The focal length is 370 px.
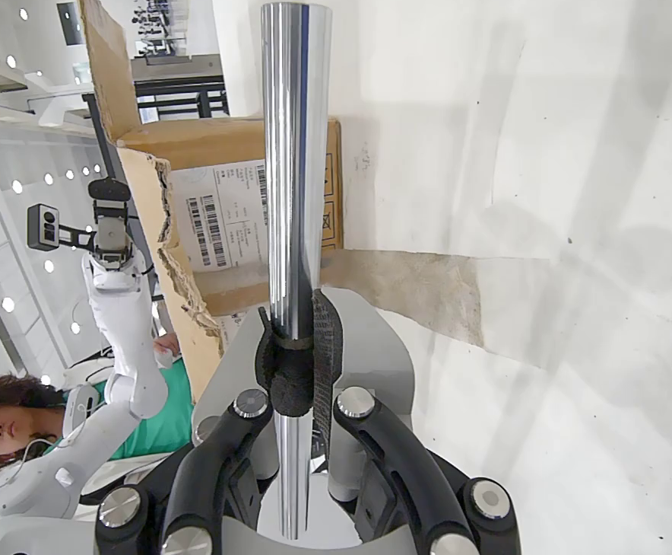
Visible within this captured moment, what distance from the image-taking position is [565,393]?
13.2 centimetres

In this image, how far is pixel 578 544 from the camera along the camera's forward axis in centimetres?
13.5

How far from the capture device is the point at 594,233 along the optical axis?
11.1cm

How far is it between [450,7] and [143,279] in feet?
2.369

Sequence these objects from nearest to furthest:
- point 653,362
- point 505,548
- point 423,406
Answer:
point 505,548 → point 653,362 → point 423,406

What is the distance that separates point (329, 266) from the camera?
324mm

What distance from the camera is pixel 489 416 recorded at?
17.9cm

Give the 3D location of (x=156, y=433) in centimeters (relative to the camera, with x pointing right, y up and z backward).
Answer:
(-47.8, -40.9, -92.0)

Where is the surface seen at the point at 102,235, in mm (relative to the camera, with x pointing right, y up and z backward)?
(-383, 67, -592)

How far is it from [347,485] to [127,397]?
85.3 cm

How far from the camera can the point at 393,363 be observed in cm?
9.6

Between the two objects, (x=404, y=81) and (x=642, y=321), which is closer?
(x=642, y=321)

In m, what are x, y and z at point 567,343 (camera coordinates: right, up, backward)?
(0.084, -0.024, -0.128)

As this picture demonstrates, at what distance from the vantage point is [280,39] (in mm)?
85

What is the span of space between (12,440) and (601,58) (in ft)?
4.256

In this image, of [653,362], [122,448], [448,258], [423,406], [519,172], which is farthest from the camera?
[122,448]

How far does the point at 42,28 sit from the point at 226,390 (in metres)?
6.937

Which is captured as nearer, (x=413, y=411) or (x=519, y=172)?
(x=519, y=172)

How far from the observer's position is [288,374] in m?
0.124

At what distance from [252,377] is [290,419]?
4.2 centimetres

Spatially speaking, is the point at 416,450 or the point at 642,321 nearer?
the point at 416,450

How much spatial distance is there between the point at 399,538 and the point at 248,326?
0.258 feet

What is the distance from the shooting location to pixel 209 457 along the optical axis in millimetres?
70
